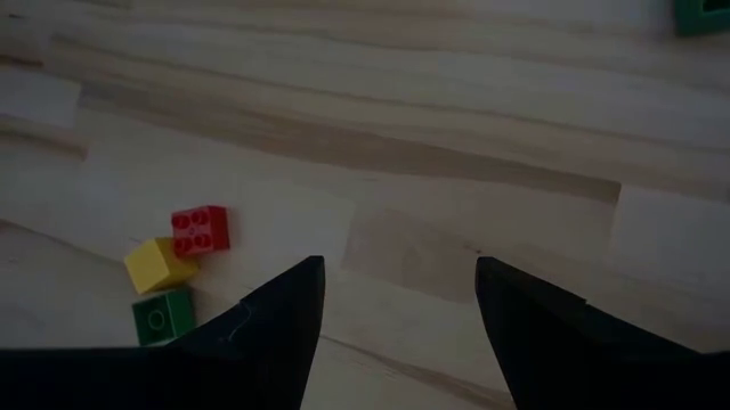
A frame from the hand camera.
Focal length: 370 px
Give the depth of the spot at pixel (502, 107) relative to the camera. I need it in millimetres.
230
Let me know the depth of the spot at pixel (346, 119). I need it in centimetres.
25.6
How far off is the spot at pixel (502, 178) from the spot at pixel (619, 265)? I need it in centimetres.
8.1
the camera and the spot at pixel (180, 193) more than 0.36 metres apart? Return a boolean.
false
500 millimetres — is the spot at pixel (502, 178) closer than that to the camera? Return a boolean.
true
